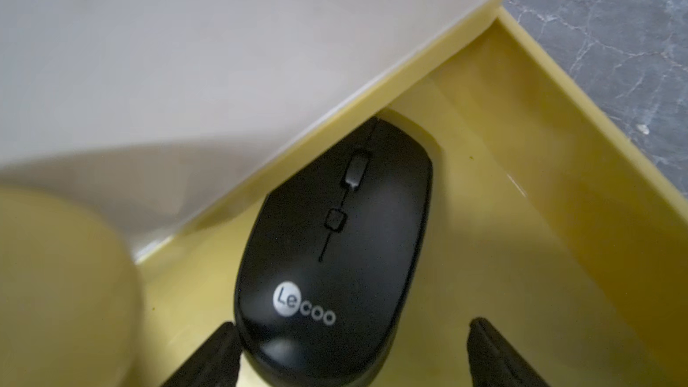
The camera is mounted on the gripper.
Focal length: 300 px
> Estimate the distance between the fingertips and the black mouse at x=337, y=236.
31 mm
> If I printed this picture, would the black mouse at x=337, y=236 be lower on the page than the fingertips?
no
